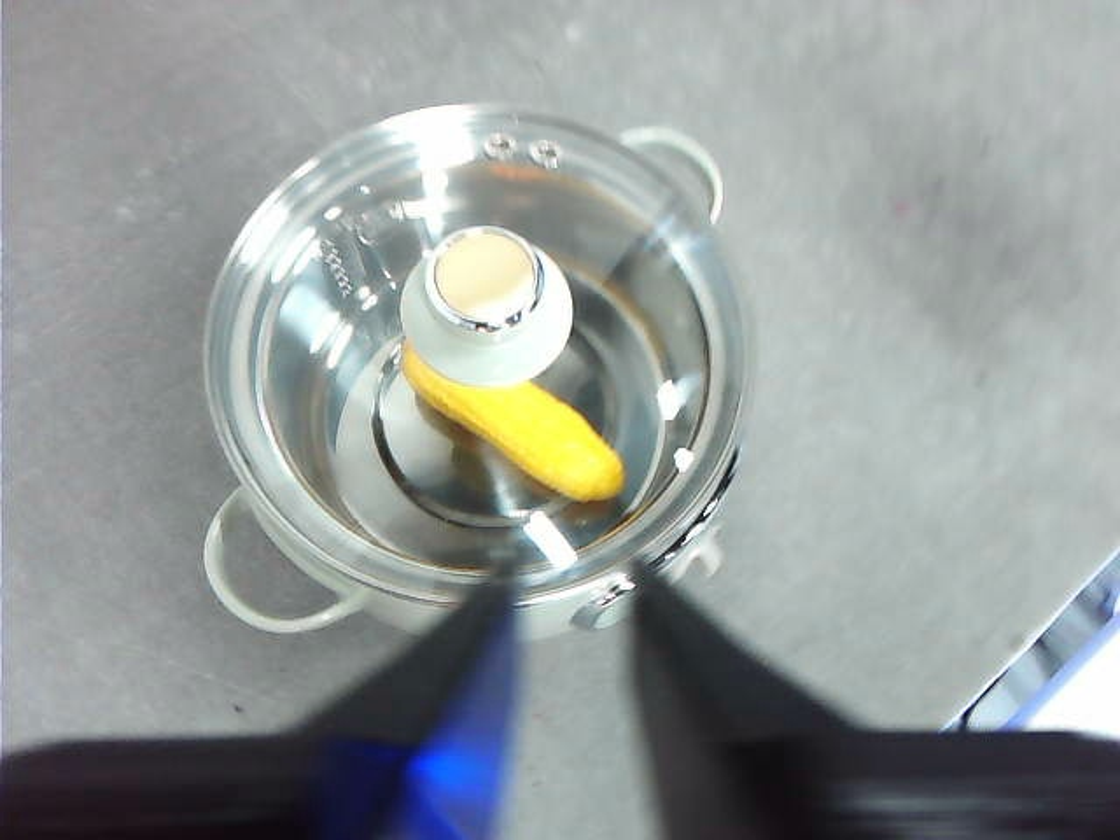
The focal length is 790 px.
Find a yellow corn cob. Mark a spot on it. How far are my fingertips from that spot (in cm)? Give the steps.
Where the fingertips would meet: at (572, 581), depth: about 13.3 cm
Yellow corn cob: at (534, 427), depth: about 38.7 cm
Forward = object depth - fingertip depth = 38.7 - 13.3 = 25.4 cm
Right of the fingertips: about -1.9 cm
Down from the fingertips: about -2.4 cm
Total distance = sqrt(forward^2 + right^2 + down^2) = sqrt(25.4^2 + (-1.9)^2 + (-2.4)^2) = 25.6 cm
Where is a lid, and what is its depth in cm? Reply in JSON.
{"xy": [508, 237], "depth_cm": 30.5}
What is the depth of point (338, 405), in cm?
41.9
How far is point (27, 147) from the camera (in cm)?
53.8
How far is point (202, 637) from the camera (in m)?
0.437
